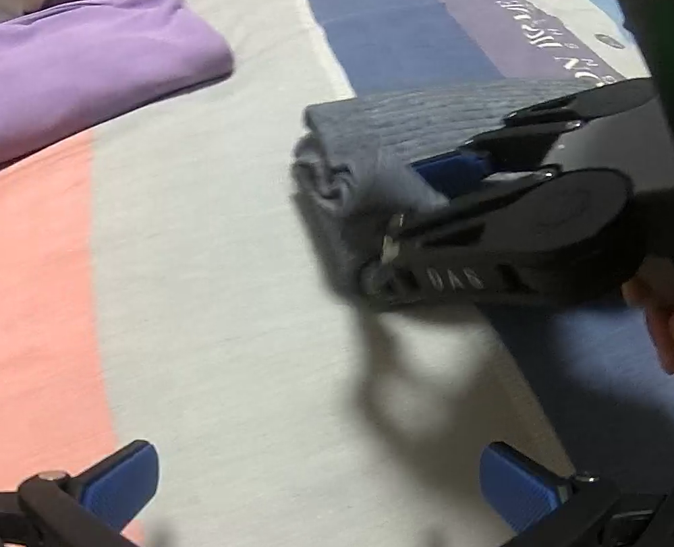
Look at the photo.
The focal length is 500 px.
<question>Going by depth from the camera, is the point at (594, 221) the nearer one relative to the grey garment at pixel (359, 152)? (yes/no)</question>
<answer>yes</answer>
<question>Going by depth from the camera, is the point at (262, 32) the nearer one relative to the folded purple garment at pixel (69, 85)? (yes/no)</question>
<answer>no</answer>
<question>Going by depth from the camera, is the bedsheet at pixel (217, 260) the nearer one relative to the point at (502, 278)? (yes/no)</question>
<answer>no</answer>
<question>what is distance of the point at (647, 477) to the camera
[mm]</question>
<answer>approx. 202 mm</answer>
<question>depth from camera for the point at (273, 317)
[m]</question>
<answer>approx. 0.242 m</answer>
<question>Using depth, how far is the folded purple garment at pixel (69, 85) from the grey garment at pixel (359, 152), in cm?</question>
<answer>approx. 21.8 cm</answer>
